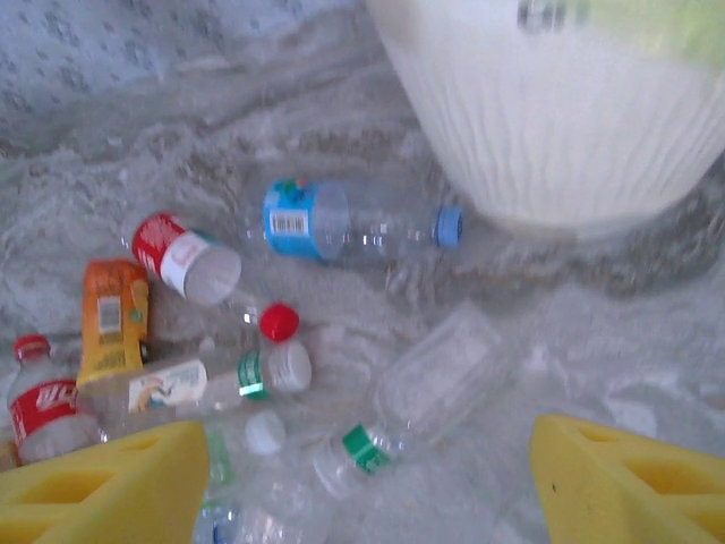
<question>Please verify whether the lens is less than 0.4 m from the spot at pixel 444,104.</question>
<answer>Yep.</answer>
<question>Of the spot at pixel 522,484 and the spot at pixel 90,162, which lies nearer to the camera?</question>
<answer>The spot at pixel 522,484.</answer>
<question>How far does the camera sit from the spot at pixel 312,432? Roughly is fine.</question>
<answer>0.37 m.</answer>
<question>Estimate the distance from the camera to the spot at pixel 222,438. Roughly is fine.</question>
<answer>0.39 m.</answer>
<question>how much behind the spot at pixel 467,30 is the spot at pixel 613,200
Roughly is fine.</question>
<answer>0.11 m.</answer>
